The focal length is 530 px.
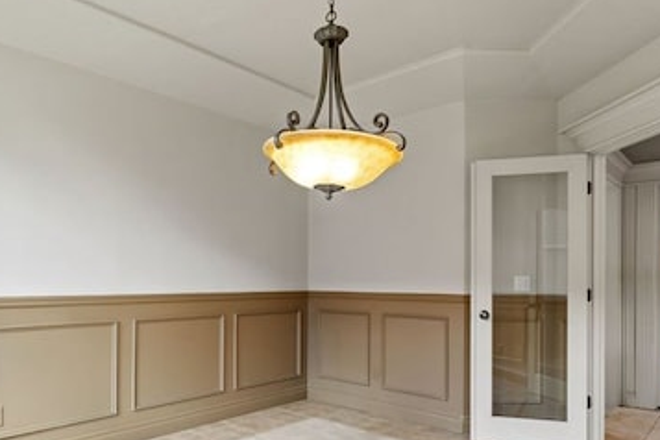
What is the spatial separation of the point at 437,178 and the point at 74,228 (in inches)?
106

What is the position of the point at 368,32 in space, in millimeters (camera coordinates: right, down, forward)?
(203, -1076, 3289)

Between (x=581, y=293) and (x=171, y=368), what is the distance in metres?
2.94

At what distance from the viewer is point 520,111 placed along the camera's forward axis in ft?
13.7

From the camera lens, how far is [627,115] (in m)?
3.48

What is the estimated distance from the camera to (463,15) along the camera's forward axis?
3.12m

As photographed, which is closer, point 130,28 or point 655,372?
point 130,28

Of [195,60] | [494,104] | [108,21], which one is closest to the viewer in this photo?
[108,21]

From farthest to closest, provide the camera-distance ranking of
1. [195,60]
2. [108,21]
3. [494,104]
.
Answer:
1. [494,104]
2. [195,60]
3. [108,21]

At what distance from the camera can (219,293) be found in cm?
419

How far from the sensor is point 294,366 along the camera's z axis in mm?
4788

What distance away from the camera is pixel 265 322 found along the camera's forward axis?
4.55 metres

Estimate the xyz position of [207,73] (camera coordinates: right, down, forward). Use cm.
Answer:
(-85, -98, 366)

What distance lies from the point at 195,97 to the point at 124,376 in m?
2.11

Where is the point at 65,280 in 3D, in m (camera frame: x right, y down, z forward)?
(-1.69, 0.38, 3.18)

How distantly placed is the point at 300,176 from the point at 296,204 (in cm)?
292

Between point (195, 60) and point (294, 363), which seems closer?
point (195, 60)

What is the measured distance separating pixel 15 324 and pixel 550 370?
3.57 metres

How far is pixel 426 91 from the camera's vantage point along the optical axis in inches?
161

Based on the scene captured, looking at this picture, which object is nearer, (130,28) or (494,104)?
(130,28)

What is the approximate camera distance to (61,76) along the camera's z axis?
329 centimetres

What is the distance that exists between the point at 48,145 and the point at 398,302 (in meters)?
2.86

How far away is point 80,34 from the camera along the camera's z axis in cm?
303
